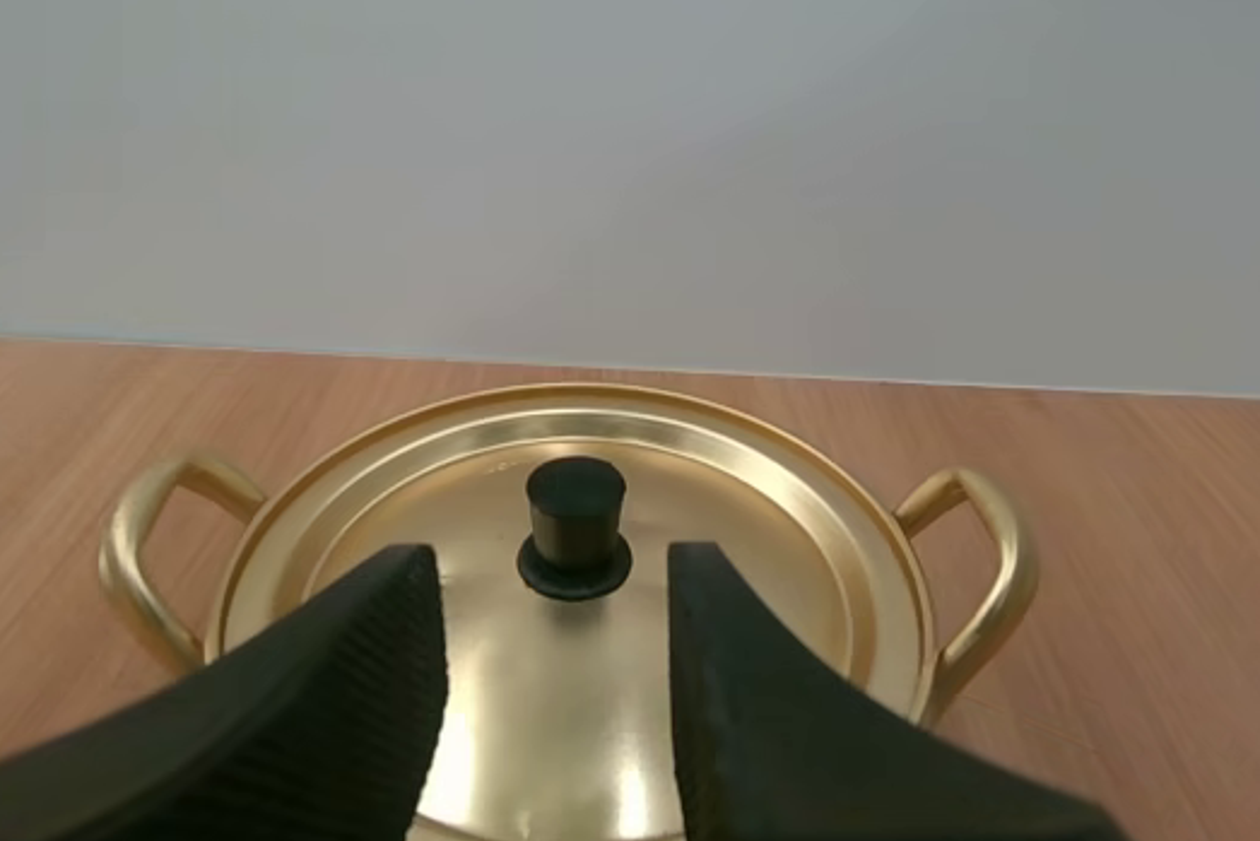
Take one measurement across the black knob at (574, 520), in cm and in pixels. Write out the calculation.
Real size ≈ 3.2 cm
Endpoints: (574, 456), (574, 598)
Size in the image = 598 - 456 = 142 px
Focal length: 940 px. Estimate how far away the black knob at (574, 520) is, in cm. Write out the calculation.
Distance from the camera = focal length × real size / size in the image = 940 × 3.2 / 142 = 21.2 cm
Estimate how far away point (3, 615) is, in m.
0.29
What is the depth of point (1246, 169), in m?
0.40
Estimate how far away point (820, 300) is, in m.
0.43
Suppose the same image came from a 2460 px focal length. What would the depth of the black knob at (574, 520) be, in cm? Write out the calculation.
Distance from the camera = focal length × real size / size in the image = 2460 × 3.2 / 142 = 55.4 cm
